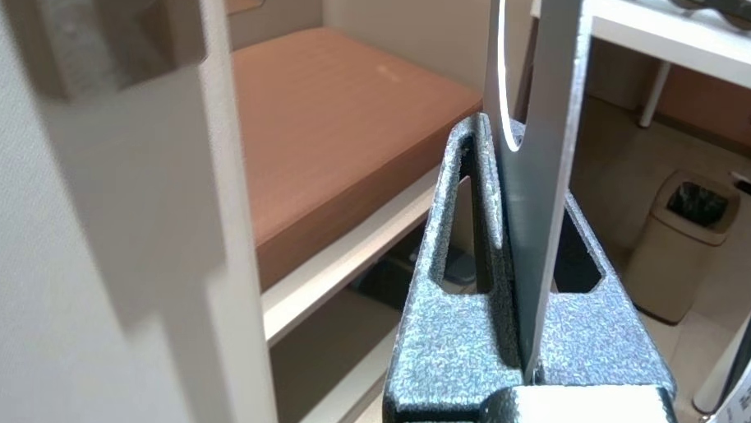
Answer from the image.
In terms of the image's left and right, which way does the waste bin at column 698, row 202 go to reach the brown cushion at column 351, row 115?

Left.

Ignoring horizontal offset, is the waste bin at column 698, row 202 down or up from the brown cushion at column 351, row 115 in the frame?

Down.

